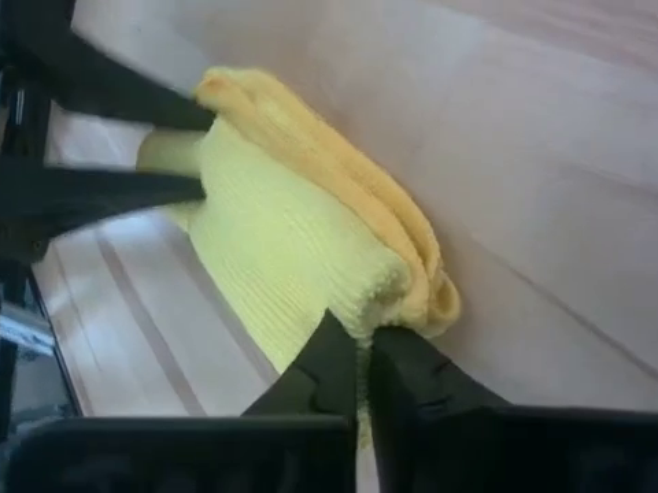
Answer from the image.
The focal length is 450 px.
**The surface at (598, 471) — depth?**
Depth: 3.6 centimeters.

**Compared with the surface at (532, 286), is the surface at (300, 288) closer to the camera? Yes or no?**
no

**How far does the surface at (598, 471) sit from the surface at (217, 304)?**
About 12.8 centimeters, straight-line.

**Please report the distance between the lens and the surface at (217, 304).**
It's 15.0 centimeters away.

**What's the camera's distance to the surface at (331, 282)?**
Close to 9.4 centimeters.

**Quick one: depth of the surface at (291, 237)?**
Depth: 10.9 centimeters.

**What distance is there between the surface at (300, 288) and the surface at (291, 237)?**
Approximately 1.3 centimeters.

**Tell me the distance between the camera and the surface at (464, 392).**
Maybe 6.6 centimeters.

